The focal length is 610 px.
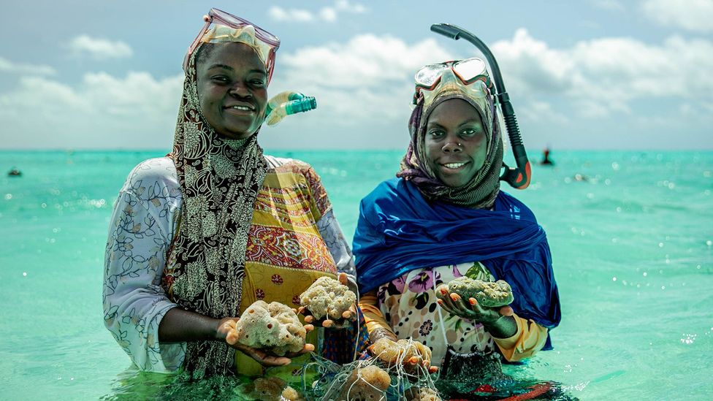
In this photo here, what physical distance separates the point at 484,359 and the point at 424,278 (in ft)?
1.73

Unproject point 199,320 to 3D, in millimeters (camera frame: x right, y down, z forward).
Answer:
(-644, 490, 2480)

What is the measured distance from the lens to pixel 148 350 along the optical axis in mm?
2545

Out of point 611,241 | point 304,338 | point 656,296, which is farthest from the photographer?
point 611,241

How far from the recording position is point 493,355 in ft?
10.4

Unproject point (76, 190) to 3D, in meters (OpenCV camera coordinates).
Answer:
(-10.73, -0.39, 23.20)

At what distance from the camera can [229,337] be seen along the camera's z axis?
227cm

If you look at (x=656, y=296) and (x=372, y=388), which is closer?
(x=372, y=388)

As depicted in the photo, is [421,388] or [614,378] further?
[614,378]

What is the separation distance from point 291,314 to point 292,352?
150 millimetres

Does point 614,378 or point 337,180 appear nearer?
point 614,378

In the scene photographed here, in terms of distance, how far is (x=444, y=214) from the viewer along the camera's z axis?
10.7 ft

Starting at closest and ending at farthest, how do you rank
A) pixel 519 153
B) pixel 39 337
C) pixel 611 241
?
1. pixel 519 153
2. pixel 39 337
3. pixel 611 241

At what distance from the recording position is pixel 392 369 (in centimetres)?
247

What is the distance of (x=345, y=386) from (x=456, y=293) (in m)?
0.62

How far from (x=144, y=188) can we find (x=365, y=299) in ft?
4.33

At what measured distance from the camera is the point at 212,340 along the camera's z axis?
246cm

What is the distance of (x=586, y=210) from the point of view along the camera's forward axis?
15484 mm

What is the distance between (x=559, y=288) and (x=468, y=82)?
15.5 feet

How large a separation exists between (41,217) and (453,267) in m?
13.7

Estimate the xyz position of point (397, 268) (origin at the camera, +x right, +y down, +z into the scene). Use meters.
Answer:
(0.21, 0.36, 3.20)

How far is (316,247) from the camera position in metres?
2.92

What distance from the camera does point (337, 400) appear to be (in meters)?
2.46
